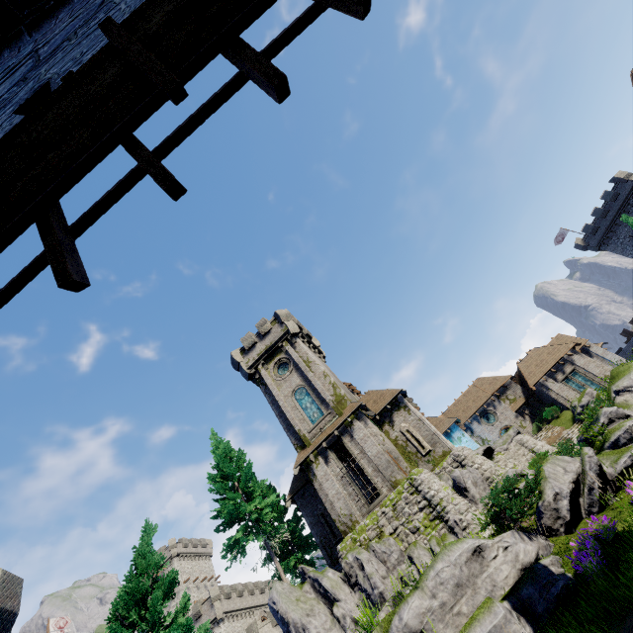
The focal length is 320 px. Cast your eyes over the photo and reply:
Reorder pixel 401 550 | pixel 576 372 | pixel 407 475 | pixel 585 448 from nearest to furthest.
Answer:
pixel 585 448
pixel 401 550
pixel 407 475
pixel 576 372

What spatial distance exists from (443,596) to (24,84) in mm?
12671

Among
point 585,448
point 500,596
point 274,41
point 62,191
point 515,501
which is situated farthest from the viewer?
point 585,448

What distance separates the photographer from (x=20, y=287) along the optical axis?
2977 mm

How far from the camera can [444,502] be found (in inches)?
682

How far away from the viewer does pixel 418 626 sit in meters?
7.99

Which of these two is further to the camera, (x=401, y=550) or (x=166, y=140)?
(x=401, y=550)

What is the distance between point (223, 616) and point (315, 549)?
35026mm

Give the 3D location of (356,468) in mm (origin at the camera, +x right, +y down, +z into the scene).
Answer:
(3018, 11438, 23844)

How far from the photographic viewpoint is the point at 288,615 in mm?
16484

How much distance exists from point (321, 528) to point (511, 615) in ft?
62.1

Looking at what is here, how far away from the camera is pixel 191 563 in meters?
62.8

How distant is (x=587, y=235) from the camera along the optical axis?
51.0m

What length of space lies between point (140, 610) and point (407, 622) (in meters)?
10.6

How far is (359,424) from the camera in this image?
2316 cm

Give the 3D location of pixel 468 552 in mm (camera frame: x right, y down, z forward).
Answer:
(4272, 6638, 8906)

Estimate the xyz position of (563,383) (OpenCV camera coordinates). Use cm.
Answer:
(2636, 713, 3381)

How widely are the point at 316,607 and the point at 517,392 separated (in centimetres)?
3276

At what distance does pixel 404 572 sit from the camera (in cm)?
1581

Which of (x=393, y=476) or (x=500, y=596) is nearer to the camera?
(x=500, y=596)

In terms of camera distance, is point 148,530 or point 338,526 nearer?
point 148,530

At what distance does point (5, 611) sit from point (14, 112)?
16.2 m

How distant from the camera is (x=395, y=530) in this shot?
1834 cm
